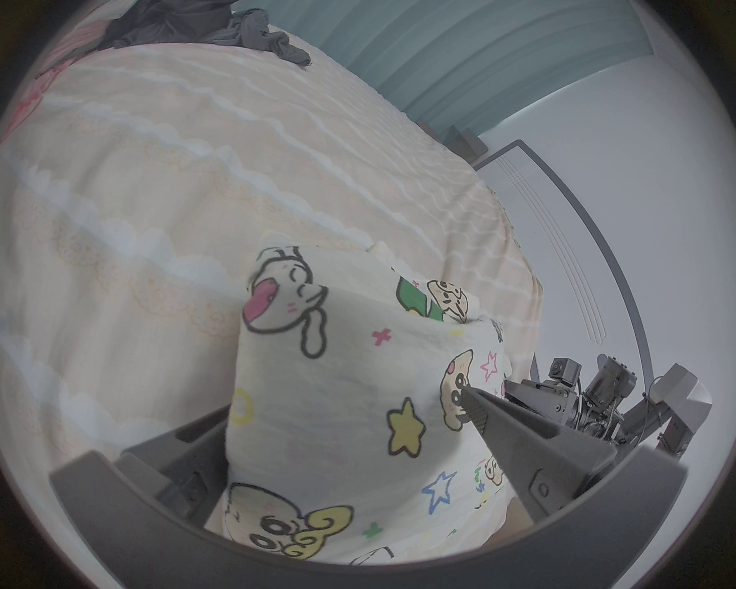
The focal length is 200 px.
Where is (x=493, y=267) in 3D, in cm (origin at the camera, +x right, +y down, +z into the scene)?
(27.0, -5.8, 37.9)

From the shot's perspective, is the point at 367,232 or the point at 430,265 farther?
the point at 430,265

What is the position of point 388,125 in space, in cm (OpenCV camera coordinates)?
(5.7, -45.3, 42.9)

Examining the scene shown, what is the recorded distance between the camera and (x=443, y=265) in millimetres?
264

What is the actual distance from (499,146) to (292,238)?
1.477m

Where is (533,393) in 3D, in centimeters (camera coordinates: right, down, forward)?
(20.2, 12.0, 18.0)

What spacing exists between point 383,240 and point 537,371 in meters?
0.776

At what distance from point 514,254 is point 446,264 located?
0.997ft

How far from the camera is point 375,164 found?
249mm

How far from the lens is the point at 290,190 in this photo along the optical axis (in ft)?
0.431

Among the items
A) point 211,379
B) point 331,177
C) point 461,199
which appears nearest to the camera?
point 211,379

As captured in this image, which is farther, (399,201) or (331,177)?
(399,201)

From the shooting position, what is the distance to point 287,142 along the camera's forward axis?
5.76 inches

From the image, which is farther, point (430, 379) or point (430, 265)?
point (430, 265)

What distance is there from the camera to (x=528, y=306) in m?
0.408

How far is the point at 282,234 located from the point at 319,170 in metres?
0.089

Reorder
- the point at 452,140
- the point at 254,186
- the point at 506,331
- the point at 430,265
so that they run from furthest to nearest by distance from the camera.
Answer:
the point at 452,140
the point at 506,331
the point at 430,265
the point at 254,186

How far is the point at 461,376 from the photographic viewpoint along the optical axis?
4.02 inches

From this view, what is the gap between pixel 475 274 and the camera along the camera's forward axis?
0.329 m

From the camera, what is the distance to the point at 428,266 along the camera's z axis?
0.231 meters

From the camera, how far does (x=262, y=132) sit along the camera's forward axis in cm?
13.0

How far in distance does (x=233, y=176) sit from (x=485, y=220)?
0.550 m

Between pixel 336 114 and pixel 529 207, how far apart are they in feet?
3.101
